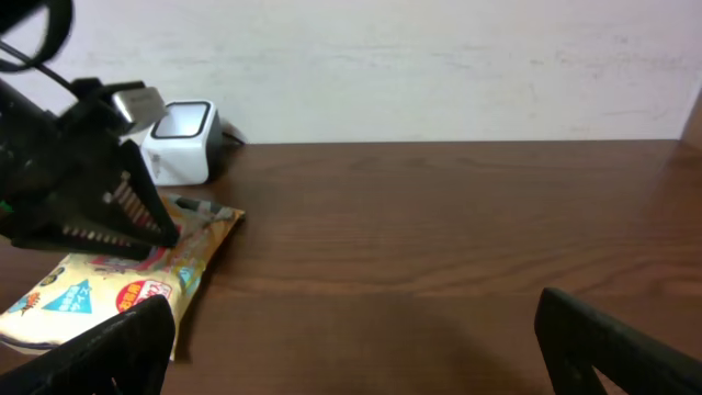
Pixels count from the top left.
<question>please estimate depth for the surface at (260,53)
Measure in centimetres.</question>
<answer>54.3 cm or so.</answer>
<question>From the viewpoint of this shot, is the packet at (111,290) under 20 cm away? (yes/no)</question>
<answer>no</answer>
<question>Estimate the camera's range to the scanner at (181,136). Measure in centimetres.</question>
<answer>Depth: 48.3 cm.</answer>
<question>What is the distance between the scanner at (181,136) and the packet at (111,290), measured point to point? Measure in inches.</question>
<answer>About 10.1 in.</answer>
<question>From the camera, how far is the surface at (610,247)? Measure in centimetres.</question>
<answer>Estimated at 36.2 cm.</answer>
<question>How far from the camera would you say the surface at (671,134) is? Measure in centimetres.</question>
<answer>59.3 cm or so.</answer>
